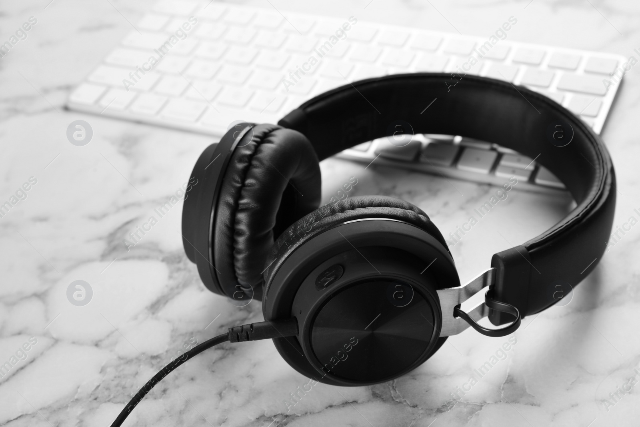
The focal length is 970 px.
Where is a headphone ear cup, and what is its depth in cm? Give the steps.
Position in the image: (345, 215)
Opposite edges: (273, 245), (419, 208)
Span in the image = sqrt((419 - 273)^2 + (245 - 208)^2) = 151 px
Actual span: about 6.3 cm
Distance from the camera = focal length * actual span / span in the image = 970 * 6.3 / 151 = 40.5 cm
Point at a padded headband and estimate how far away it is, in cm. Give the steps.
Position in the image: (496, 127)
Opposite edges: (355, 83), (609, 234)
Span in the image = sqrt((609 - 355)^2 + (234 - 83)^2) = 295 px
Actual span: about 15.9 cm
Distance from the camera = focal length * actual span / span in the image = 970 * 15.9 / 295 = 52.3 cm
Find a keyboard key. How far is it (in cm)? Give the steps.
Position in the image: (582, 84)
Opposite edges: (558, 82), (606, 87)
Span in the image = sqrt((606 - 558)^2 + (87 - 82)^2) = 48 px
Actual span: about 3.0 cm
Distance from the camera = focal length * actual span / span in the image = 970 * 3.0 / 48 = 60.6 cm
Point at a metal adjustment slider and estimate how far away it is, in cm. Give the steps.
Position in the image: (476, 313)
Opposite edges: (440, 306), (519, 311)
Span in the image = sqrt((519 - 440)^2 + (311 - 306)^2) = 79 px
Actual span: about 3.4 cm
Distance from the camera = focal length * actual span / span in the image = 970 * 3.4 / 79 = 41.7 cm
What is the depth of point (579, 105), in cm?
59.1
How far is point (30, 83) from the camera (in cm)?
70.3
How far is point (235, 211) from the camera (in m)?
0.436
